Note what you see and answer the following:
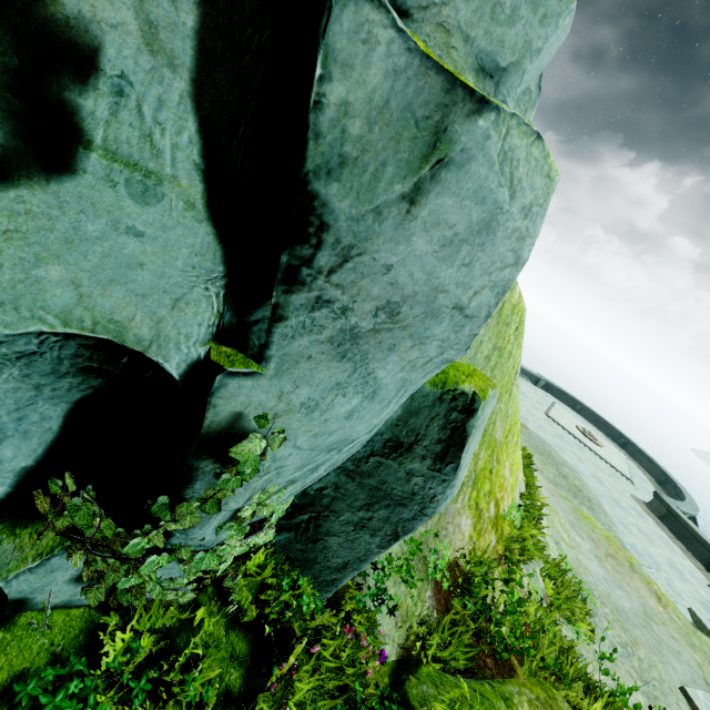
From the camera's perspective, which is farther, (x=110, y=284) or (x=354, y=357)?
(x=354, y=357)

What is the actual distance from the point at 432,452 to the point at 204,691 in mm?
2515

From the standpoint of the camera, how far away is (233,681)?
2.85m

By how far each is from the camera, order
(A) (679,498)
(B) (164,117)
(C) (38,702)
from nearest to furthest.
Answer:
(B) (164,117) < (C) (38,702) < (A) (679,498)

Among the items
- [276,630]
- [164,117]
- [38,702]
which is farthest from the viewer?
[276,630]

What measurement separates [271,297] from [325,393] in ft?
2.51

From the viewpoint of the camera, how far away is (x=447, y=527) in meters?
5.11

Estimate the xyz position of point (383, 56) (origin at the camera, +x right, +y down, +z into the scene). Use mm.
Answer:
(128, -1350, 1604)

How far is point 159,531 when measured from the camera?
240 centimetres

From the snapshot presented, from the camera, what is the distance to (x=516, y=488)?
675 cm

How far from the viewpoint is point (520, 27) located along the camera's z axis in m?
2.31

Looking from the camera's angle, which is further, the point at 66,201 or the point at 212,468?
the point at 212,468

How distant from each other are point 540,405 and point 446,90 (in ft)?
84.6

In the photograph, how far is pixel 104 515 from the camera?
253 cm

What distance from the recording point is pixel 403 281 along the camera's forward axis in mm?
2074

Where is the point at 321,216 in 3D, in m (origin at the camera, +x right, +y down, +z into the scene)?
(-0.17, -0.67, 1.73)

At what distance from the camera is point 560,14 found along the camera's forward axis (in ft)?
7.84

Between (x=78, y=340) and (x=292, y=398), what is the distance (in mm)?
1133

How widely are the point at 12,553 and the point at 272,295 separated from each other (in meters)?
2.48

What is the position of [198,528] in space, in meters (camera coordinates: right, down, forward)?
(-1.09, 1.21, 2.47)

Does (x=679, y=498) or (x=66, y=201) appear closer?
(x=66, y=201)

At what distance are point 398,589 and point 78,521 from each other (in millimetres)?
3797

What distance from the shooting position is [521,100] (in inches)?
139
